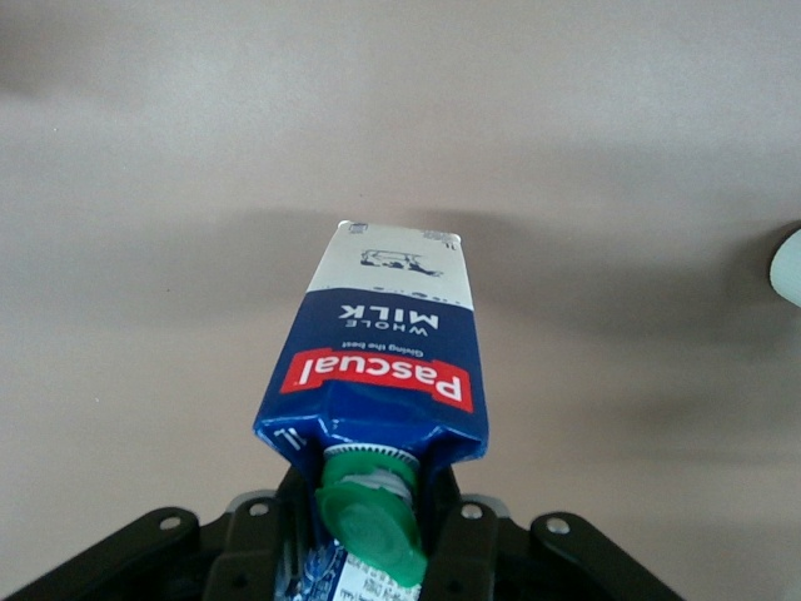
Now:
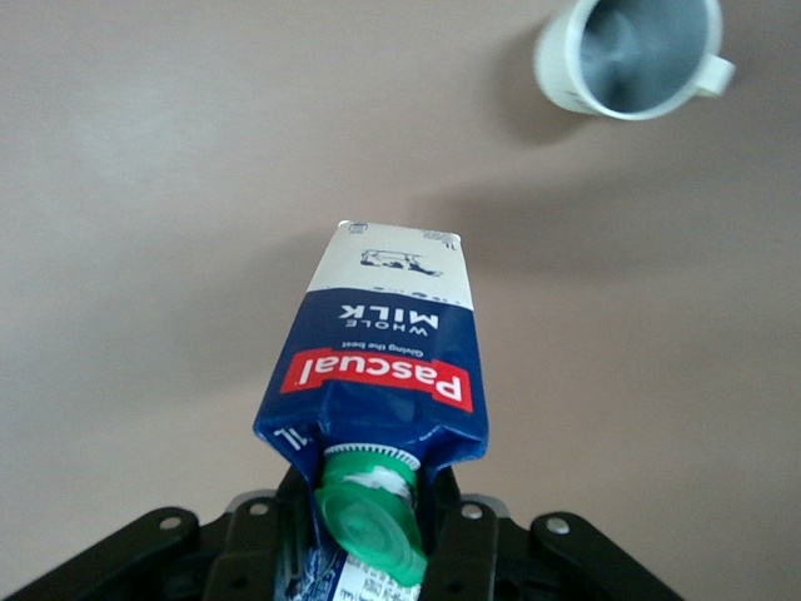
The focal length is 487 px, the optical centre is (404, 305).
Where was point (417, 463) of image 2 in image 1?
moved
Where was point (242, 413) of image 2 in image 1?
hidden
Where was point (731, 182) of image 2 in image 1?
out of view
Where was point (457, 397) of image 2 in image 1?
moved
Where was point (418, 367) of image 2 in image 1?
moved
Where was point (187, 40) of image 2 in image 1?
[514, 136]
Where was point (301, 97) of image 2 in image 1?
[583, 212]
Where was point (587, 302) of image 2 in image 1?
[724, 438]
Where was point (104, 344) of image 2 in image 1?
hidden
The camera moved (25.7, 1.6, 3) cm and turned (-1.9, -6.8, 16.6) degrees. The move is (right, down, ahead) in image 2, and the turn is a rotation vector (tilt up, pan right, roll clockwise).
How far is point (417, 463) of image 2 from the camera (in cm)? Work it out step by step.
In image 1: it moved, so can't triangulate
Estimated depth: about 13.4 cm
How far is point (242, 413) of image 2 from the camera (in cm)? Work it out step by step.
In image 1: hidden, so can't triangulate
Estimated depth: about 49.4 cm
